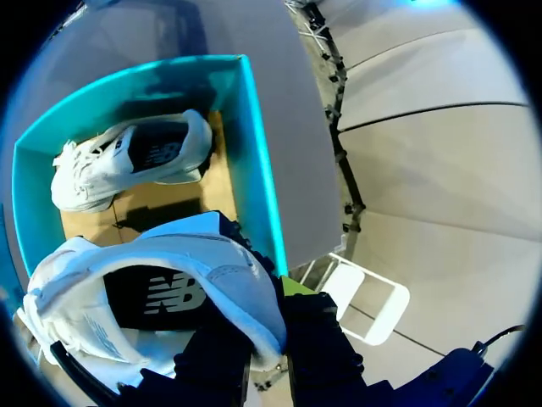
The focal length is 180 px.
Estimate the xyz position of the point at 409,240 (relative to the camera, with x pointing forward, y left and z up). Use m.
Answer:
(0.960, -0.982, -0.230)

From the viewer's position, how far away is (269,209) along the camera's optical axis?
173mm

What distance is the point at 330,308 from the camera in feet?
0.24

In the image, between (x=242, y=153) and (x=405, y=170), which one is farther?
(x=405, y=170)

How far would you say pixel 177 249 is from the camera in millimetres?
78

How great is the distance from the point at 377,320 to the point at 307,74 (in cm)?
131.8

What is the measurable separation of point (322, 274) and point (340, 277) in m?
0.47

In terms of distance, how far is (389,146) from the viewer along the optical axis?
35.18 inches

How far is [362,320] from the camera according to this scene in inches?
43.67

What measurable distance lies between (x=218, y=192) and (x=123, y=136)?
6.88 inches

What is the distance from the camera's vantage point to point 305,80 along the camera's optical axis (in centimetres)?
33.6

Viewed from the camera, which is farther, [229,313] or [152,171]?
[152,171]

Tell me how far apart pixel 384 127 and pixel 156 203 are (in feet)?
3.88

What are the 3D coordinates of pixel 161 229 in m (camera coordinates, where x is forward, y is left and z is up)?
(0.120, 0.084, -0.017)

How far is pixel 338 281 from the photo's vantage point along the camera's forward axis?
3.154ft

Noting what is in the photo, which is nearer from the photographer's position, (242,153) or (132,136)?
(132,136)

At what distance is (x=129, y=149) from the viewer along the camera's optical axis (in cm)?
13.3

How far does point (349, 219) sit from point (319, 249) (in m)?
1.25

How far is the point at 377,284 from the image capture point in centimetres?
109.3

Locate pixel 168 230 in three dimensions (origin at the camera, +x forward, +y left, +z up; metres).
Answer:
(0.120, 0.076, -0.017)

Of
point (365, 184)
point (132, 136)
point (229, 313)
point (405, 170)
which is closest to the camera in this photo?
point (229, 313)

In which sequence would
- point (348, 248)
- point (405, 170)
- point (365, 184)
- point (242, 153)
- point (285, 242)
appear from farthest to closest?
point (348, 248) > point (365, 184) > point (405, 170) > point (285, 242) > point (242, 153)

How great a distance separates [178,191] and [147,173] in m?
0.10
